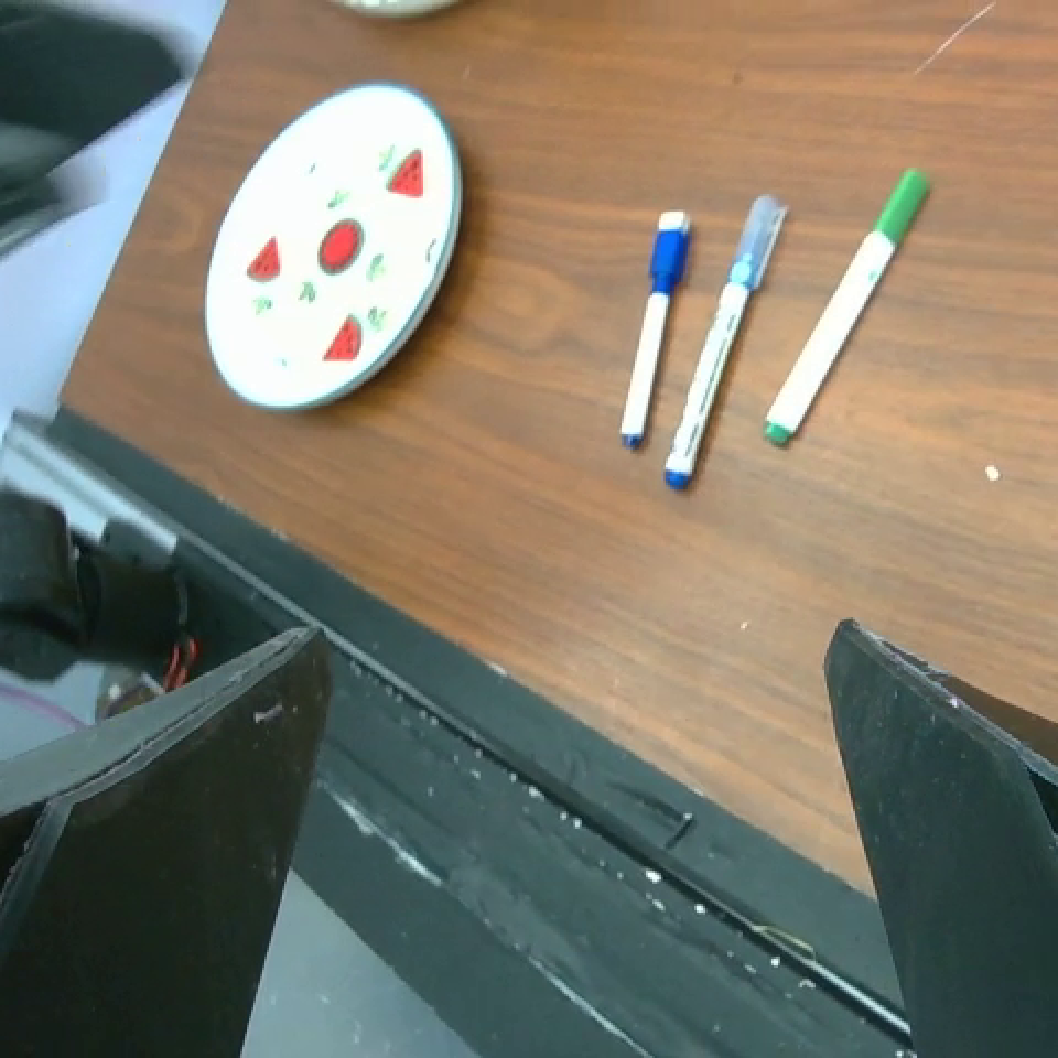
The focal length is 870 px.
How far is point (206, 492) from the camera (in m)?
0.559
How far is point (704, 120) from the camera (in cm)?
41.8
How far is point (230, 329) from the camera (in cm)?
55.6
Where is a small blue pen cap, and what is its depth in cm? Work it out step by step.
Location: (675, 230)
Endpoints: (664, 291), (677, 213)
Size in pixels = √((677 − 664)² + (291 − 213)²) = 79 px
True size ≈ 3.8 cm
Distance from the camera = focal length × true size ÷ size in pixels = 870 × 3.8 ÷ 79 = 41.8 cm
